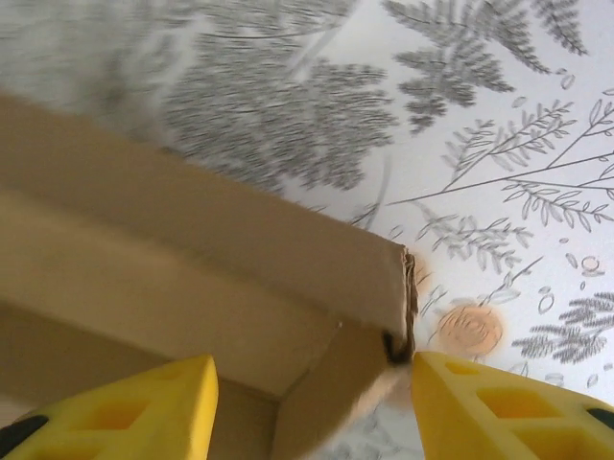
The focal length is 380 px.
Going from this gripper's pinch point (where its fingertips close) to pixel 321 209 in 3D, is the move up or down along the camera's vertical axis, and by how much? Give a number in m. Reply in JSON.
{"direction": "up", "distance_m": 0.045}

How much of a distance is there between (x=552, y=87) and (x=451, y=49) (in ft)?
0.13

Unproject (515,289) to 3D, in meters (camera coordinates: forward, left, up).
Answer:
(0.162, -0.090, -0.026)

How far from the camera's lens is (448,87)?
0.497 ft

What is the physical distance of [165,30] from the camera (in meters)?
0.18

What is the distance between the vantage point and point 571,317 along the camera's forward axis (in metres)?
0.16

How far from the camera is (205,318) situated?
0.609 ft

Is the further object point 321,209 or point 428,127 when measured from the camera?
point 321,209

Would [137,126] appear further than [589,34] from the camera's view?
Yes

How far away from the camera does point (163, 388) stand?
0.241ft

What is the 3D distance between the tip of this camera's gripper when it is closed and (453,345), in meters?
0.11

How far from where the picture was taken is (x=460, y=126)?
15.3 centimetres

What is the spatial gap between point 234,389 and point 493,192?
167mm

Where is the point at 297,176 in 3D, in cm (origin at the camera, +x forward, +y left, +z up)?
(18.0, 0.6, 2.5)

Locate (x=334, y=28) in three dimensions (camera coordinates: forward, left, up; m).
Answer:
(0.159, -0.010, 0.086)

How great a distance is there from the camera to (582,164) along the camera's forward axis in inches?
5.66

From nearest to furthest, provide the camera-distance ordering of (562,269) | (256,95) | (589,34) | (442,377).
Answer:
(442,377) < (589,34) < (562,269) < (256,95)

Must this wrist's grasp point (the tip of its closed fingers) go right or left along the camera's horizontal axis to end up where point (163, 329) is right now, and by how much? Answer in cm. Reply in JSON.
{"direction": "left", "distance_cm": 7.8}

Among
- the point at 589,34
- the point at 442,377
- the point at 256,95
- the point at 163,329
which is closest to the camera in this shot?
the point at 442,377

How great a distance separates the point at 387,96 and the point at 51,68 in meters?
0.19

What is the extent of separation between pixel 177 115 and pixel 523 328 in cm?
19.4

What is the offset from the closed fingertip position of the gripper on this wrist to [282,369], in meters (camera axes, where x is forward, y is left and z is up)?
(0.099, 0.015, -0.036)

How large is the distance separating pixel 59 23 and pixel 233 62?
0.11 meters

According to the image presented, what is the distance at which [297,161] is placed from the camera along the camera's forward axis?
17.8 centimetres

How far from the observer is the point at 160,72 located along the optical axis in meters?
0.19

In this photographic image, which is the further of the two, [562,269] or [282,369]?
[282,369]

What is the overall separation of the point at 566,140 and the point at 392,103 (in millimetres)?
69
